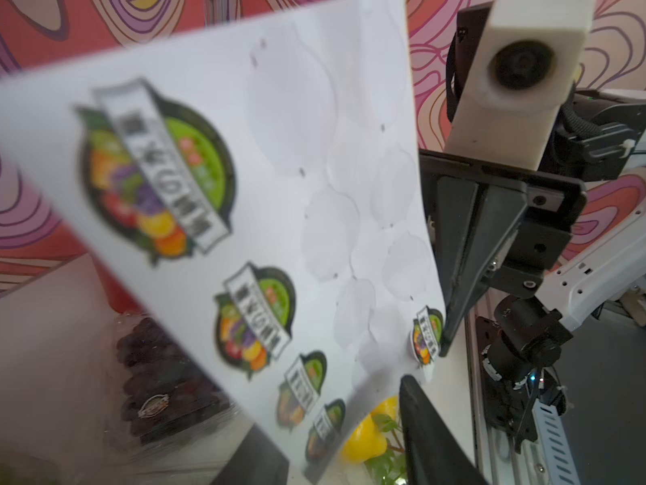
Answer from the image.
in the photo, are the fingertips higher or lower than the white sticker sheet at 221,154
lower
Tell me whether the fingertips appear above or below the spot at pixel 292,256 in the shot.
below
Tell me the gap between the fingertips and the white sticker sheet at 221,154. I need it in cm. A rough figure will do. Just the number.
8
